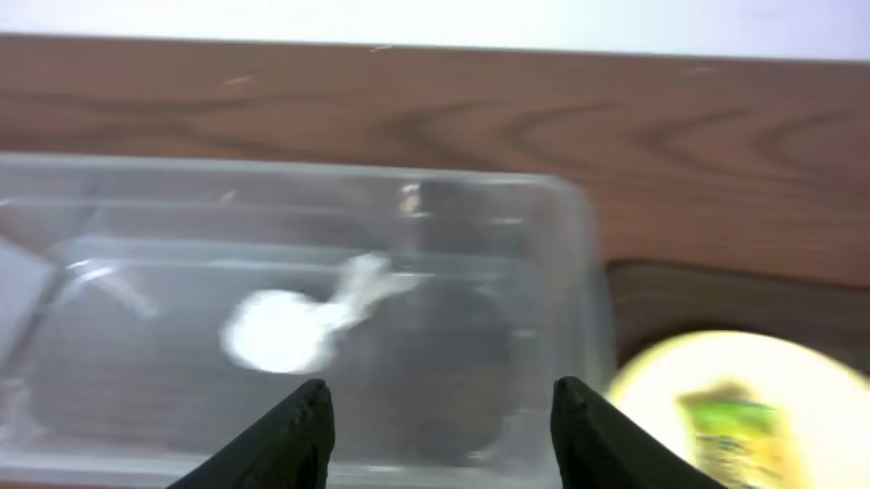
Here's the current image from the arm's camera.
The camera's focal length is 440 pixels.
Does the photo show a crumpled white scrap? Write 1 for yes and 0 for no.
1
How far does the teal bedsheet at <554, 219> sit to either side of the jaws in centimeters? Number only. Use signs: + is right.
no teal bedsheet in view
